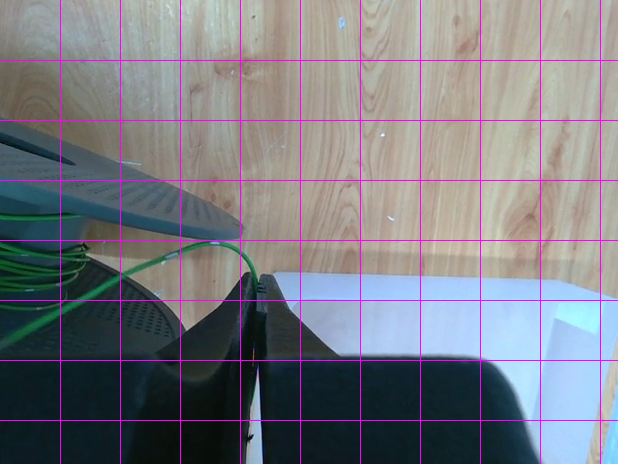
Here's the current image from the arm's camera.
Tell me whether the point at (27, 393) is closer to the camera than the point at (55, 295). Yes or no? yes
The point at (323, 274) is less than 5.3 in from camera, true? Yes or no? no
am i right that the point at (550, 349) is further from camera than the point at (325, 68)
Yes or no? yes
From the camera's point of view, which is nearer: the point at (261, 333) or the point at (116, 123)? the point at (261, 333)
